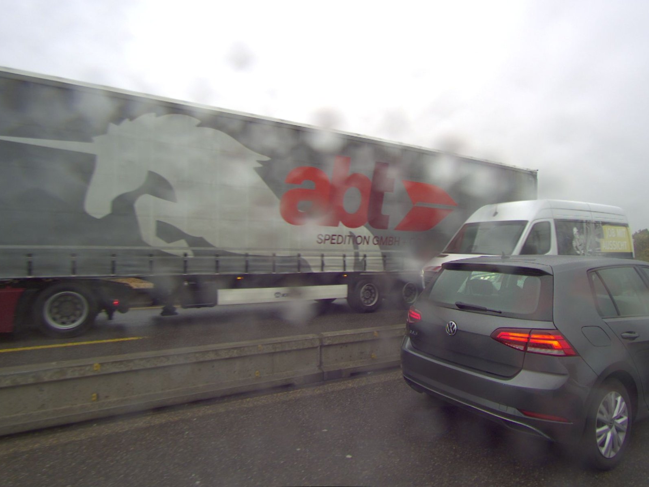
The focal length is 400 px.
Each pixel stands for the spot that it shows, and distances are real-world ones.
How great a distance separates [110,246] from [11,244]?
1342 mm

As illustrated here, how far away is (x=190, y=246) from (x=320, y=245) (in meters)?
2.80

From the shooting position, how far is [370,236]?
9.66 metres

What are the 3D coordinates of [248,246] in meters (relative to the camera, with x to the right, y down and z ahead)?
(-1.54, 0.05, 8.10)

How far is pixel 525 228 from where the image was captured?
26.9 feet

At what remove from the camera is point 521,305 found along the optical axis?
2.51 meters

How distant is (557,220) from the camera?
834cm

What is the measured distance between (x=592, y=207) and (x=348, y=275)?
19.2 ft

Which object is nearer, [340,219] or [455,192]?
[340,219]

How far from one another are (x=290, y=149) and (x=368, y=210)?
2.38 metres

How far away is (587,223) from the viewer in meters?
8.97

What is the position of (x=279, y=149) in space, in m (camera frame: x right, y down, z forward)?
(-0.93, -1.89, 8.36)

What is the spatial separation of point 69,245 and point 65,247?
0.07m

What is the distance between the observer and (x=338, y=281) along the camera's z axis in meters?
9.33

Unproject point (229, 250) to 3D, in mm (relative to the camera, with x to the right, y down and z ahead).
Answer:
(-1878, 140, 7932)

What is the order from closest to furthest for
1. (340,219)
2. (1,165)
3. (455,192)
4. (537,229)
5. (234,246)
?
1. (1,165)
2. (234,246)
3. (340,219)
4. (537,229)
5. (455,192)

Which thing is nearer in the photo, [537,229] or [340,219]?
[340,219]

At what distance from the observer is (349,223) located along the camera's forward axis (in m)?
9.39

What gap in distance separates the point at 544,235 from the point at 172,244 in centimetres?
774

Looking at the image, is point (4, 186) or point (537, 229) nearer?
point (4, 186)

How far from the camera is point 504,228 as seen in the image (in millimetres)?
8317

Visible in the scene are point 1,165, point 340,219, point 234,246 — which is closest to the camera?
point 1,165

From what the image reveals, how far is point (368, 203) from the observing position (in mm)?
9639
